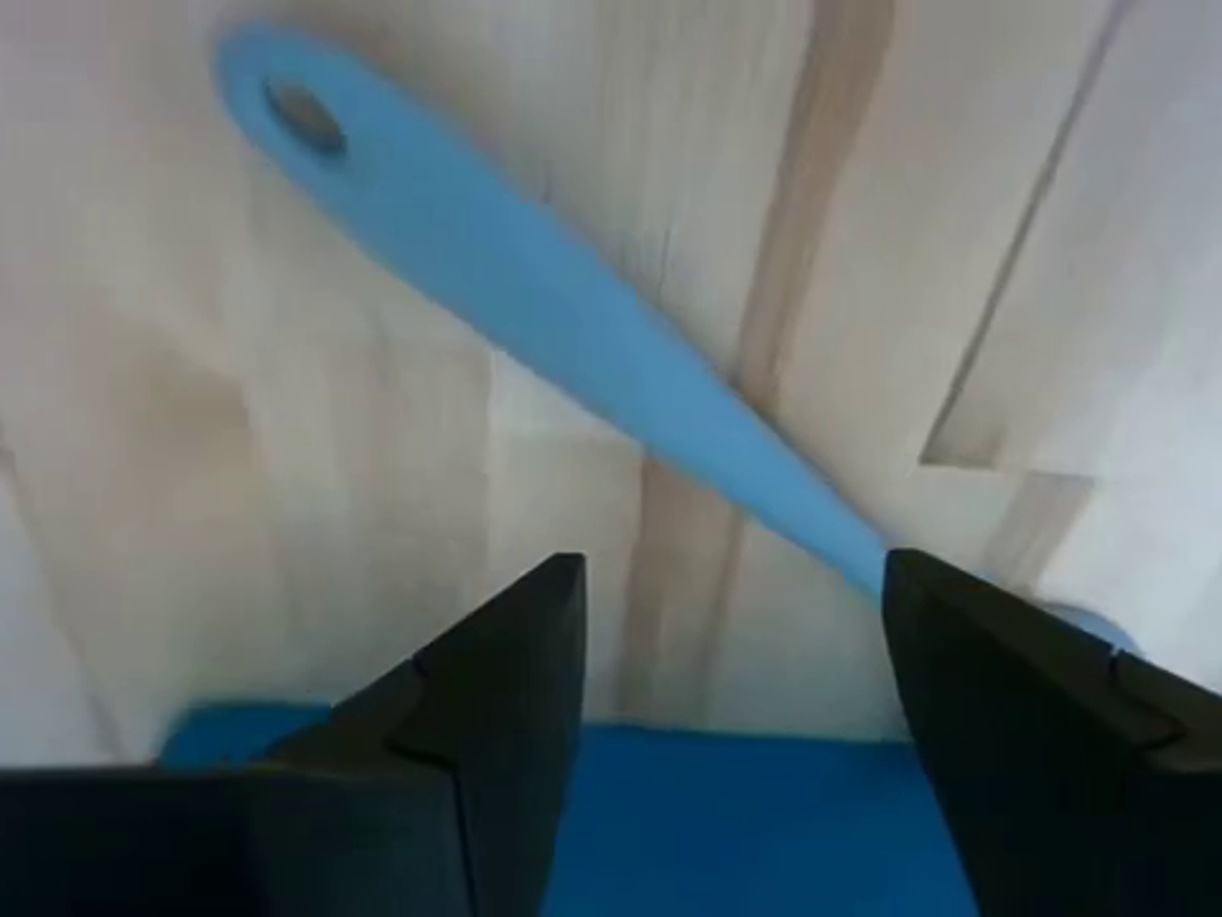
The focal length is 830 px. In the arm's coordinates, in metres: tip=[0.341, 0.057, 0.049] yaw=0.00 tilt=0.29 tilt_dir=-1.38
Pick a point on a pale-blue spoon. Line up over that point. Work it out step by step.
Pale-blue spoon: pixel (551, 284)
Spot straight below the gripper: (714, 374)
Offset right in the image ≈ -0.028 m
Offset up in the image ≈ 0.019 m
Image right, in the arm's axes = (cos(yaw), sin(yaw)) = (cos(0.00), sin(0.00)) = (1.000, 0.000)
Image up, in the arm's axes = (-sin(yaw), cos(yaw)) = (0.000, 1.000)
Move = offset right × image right + offset up × image up = -0.028 × (1.000, 0.000) + 0.019 × (0.000, 1.000) = (-0.028, 0.019) m
Goal = tip + move = (0.341, 0.057) + (-0.028, 0.019) = (0.313, 0.076) m
Length of the move = √((-0.028)² + 0.019²) = 0.034 m
Lined up to begin with (within 0.02 m)? 0.034 ≥ 0.02, so no
